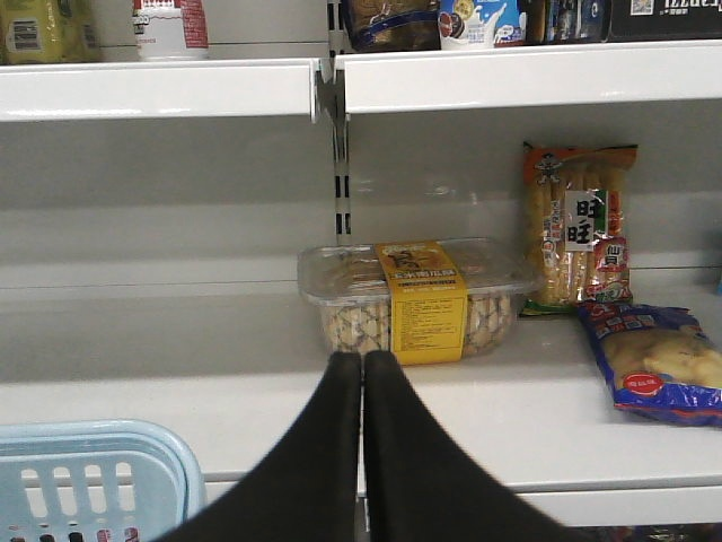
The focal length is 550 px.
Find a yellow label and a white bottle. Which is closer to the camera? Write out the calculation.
Yellow label: pixel (426, 287), depth ~ 52.0 cm
White bottle: pixel (169, 27), depth ~ 39.8 cm
Depths: 39.8 < 52.0
Closer: white bottle
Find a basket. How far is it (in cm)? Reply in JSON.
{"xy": [119, 480], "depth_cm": 32.2}
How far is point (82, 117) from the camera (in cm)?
32.4
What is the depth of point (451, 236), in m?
0.725
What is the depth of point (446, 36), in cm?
44.3
